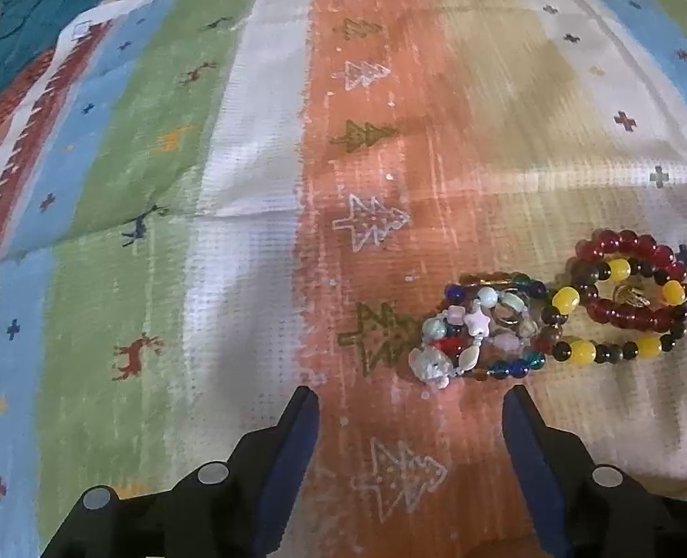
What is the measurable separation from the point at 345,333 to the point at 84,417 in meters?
0.163

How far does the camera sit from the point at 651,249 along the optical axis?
18.8 centimetres

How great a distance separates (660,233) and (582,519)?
215 millimetres

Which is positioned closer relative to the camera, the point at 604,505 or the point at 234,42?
the point at 604,505

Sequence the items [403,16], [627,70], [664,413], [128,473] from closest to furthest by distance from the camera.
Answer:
[664,413], [128,473], [627,70], [403,16]

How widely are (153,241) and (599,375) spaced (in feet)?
0.860

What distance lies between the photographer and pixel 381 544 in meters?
0.153

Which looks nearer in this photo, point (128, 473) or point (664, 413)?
point (664, 413)

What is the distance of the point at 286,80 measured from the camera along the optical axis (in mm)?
290

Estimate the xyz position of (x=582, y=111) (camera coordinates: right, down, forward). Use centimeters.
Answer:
(16.5, -12.3, 24.3)

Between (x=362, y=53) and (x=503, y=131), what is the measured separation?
134 millimetres

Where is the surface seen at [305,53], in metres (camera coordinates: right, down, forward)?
(-0.036, -0.183, 0.304)

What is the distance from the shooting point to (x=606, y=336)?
182mm

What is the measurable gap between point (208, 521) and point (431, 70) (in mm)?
307

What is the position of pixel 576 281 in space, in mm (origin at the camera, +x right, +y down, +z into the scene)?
(120, 0, 191)

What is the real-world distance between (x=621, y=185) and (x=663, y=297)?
79 mm

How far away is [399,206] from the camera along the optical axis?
0.756 ft

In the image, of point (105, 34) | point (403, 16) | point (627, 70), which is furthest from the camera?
point (105, 34)

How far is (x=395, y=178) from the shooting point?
239 millimetres

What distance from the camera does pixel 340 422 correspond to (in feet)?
0.596

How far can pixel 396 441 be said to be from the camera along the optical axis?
0.574 feet

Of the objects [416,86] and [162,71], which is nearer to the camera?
[416,86]

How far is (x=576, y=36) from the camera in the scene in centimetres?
28.8
